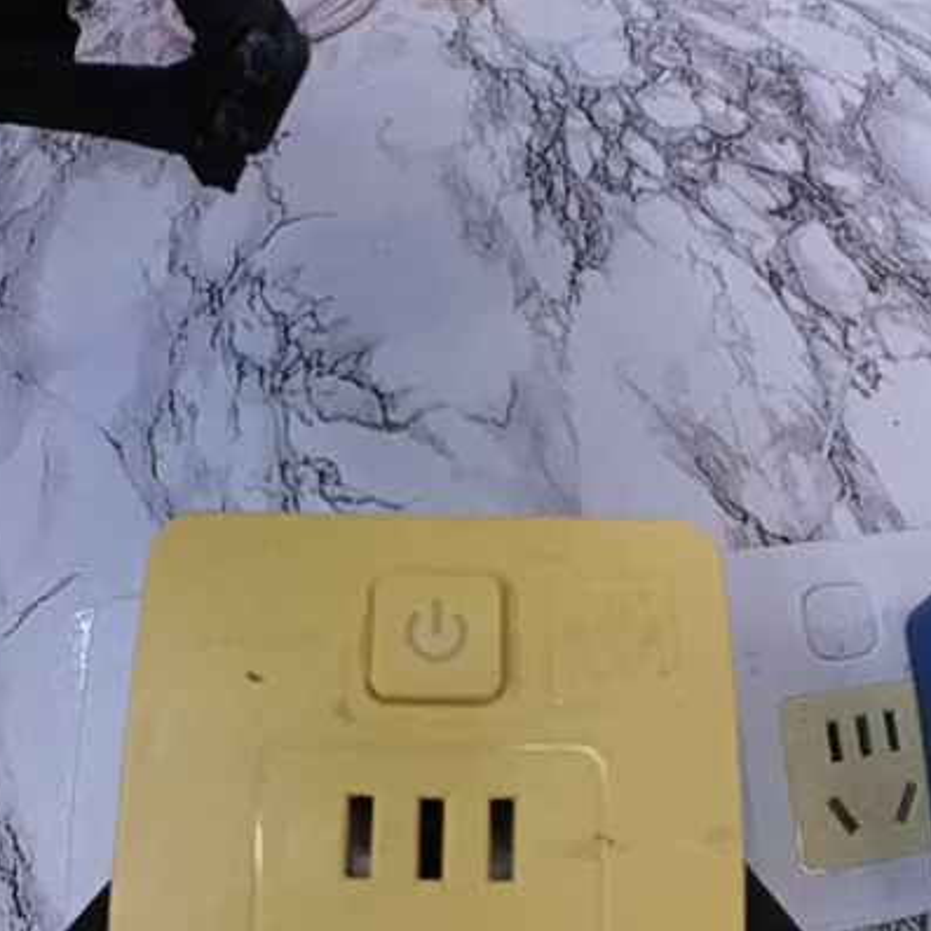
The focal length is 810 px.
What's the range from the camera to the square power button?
roughly 0.07 m
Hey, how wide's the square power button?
roughly 0.01 m
